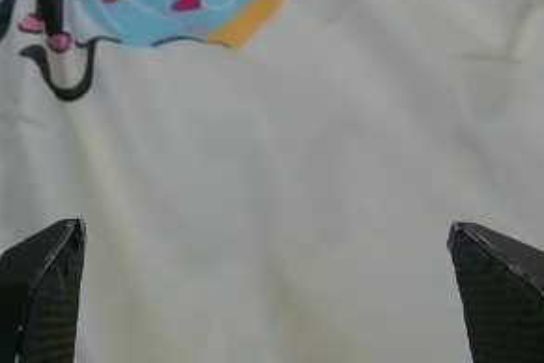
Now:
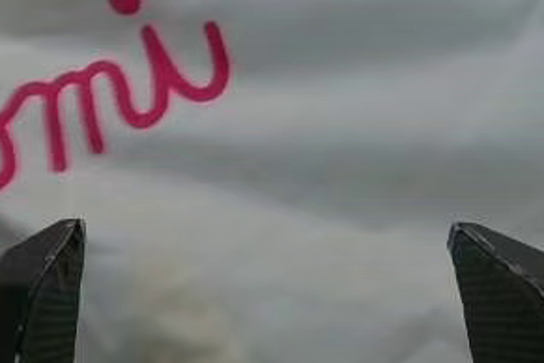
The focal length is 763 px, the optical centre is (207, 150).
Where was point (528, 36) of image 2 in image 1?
out of view
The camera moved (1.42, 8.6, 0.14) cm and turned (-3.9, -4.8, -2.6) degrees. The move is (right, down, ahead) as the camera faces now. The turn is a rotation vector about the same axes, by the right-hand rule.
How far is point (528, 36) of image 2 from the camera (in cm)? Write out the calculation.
In image 1: out of view, so can't triangulate
Estimated depth ≈ 18.0 cm
